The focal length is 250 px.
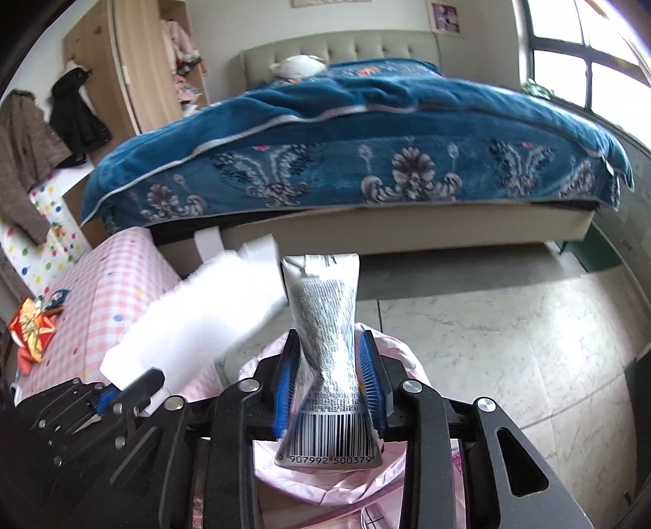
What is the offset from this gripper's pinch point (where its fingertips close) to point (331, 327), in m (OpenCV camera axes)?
(0.000, -0.016, -0.029)

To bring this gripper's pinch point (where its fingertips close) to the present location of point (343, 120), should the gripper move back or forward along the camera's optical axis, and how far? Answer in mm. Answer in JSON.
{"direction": "forward", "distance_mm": 265}

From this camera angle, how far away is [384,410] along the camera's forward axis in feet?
0.232

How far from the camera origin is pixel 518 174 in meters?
0.432

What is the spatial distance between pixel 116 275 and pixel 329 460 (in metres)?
0.466

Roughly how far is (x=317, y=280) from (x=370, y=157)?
0.417m

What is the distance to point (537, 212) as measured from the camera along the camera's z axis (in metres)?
0.532

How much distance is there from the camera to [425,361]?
1.879 feet

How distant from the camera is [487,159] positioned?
419 millimetres

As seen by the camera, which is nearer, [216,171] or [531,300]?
[216,171]

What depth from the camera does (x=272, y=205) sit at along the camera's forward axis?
1.745 ft

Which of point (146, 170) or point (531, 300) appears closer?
point (146, 170)

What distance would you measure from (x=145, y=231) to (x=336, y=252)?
53.0cm

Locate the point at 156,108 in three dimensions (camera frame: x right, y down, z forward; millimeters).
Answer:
(-1220, -1191, 1148)

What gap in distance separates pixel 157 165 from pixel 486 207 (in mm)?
796

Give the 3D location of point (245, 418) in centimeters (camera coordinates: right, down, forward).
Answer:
(-2.5, 4.2, 6.3)

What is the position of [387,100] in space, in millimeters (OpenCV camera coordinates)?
(105, -316, 361)

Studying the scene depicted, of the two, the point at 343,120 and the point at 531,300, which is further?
the point at 531,300

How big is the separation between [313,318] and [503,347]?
682 millimetres

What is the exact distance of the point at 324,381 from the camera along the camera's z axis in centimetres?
9.0

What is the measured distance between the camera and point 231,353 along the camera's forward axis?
0.665 meters

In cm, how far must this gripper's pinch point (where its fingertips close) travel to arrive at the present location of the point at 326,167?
42.0

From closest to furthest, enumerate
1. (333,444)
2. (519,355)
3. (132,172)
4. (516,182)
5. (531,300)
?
(333,444), (132,172), (516,182), (519,355), (531,300)

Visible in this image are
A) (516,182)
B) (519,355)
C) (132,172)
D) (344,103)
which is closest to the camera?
(344,103)

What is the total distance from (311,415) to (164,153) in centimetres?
57.5

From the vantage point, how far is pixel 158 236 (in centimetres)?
59.6

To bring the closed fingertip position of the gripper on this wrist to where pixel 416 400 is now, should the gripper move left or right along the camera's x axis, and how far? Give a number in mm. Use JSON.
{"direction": "right", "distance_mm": 27}
